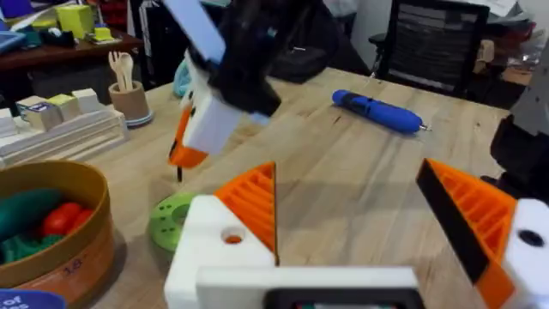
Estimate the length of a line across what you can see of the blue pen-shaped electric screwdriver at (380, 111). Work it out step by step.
Real size ≈ 4.3 cm
Edges: (376, 122), (384, 103)
Size in the image = √((384 − 376)² + (122 − 103)²) = 21 px
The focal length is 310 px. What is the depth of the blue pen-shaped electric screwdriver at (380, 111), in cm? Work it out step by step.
Distance = focal length × real size ÷ size in the image = 310 × 4.3 ÷ 21 = 63.5 cm
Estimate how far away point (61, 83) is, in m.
2.69
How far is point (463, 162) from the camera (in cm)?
56.4
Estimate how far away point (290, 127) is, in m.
0.63
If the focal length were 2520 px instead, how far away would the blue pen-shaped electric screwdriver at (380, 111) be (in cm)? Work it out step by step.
Distance = focal length × real size ÷ size in the image = 2520 × 4.3 ÷ 21 = 516.0 cm
